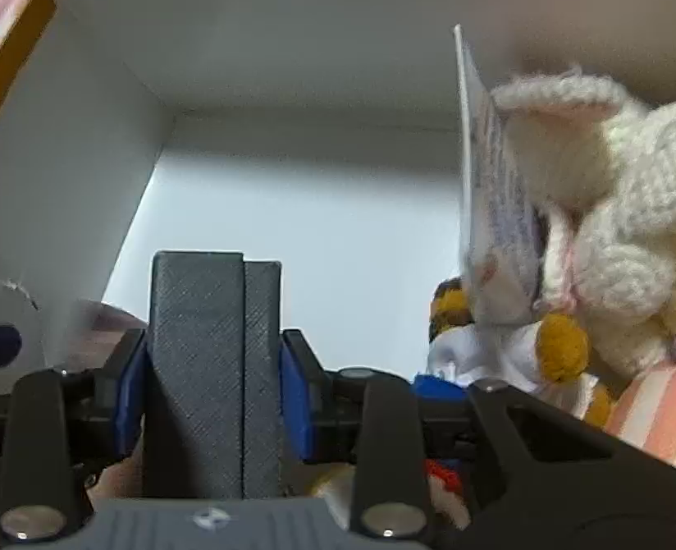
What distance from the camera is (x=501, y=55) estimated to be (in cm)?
20.0

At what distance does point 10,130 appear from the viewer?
0.747 feet

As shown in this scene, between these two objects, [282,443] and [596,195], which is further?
[596,195]

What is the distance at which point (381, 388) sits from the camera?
98mm

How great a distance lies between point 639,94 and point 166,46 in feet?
0.649

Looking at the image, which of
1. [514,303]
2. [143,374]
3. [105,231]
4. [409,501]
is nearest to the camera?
[409,501]

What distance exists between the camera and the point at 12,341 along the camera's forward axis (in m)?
0.221

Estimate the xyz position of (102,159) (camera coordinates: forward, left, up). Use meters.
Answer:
(0.279, 0.113, 0.055)

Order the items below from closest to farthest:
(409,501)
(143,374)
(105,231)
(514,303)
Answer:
(409,501) < (143,374) < (514,303) < (105,231)

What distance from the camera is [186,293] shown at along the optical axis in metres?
0.127

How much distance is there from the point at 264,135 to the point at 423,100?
0.086 meters

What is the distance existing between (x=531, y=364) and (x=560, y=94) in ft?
0.235

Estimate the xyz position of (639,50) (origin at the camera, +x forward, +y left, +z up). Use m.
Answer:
(0.174, -0.101, 0.067)

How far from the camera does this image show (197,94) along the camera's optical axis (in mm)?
289

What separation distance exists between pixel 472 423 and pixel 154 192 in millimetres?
253

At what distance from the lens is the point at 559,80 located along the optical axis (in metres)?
0.141

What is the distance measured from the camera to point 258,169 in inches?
11.26

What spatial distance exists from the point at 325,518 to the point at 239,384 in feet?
0.218

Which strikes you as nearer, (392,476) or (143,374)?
(392,476)

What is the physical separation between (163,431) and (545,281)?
110 millimetres

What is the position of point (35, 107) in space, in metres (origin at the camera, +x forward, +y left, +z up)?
(0.237, 0.130, 0.071)

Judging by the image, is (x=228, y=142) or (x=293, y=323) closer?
(x=293, y=323)

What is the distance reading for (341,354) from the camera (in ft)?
0.782
